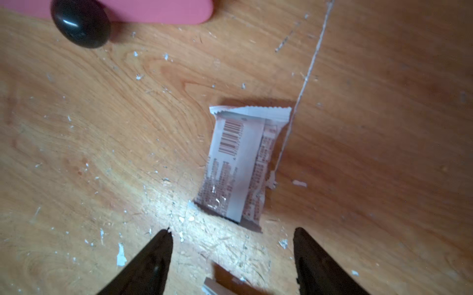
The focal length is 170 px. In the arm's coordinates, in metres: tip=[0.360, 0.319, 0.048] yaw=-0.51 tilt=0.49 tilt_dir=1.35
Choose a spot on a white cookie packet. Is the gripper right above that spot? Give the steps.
White cookie packet: at (243, 166)
Going straight down, the gripper lands at: (238, 215)
Gap right in the image ≈ 0.004 m
Gap up in the image ≈ 0.036 m
Image right, in the arm's axes = (cos(yaw), sin(yaw)) = (cos(-0.51), sin(-0.51)) = (0.873, -0.488)
Image up, in the arm's axes = (-sin(yaw), cos(yaw)) = (0.488, 0.873)
Move = gap right × image right + gap up × image up = 0.004 × (0.873, -0.488) + 0.036 × (0.488, 0.873) = (0.021, 0.029) m
Goal = tip + move = (0.360, 0.319) + (0.021, 0.029) = (0.381, 0.348) m
Length of the move = √(0.021² + 0.029²) = 0.036 m
Lined up (within 0.02 m)? 0.036 ≥ 0.02, so no
